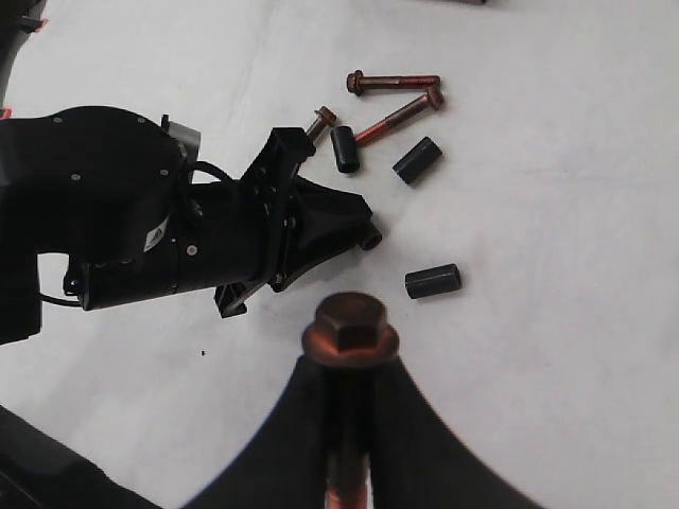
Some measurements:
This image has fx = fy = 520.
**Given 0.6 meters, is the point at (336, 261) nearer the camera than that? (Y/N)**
Y

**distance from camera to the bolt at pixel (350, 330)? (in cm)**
9.1 centimeters

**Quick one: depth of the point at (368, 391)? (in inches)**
3.8 inches

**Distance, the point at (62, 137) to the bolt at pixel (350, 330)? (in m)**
0.179 meters

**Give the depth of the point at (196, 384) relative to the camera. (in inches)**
16.5 inches

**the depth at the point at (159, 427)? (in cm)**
42.4 centimeters

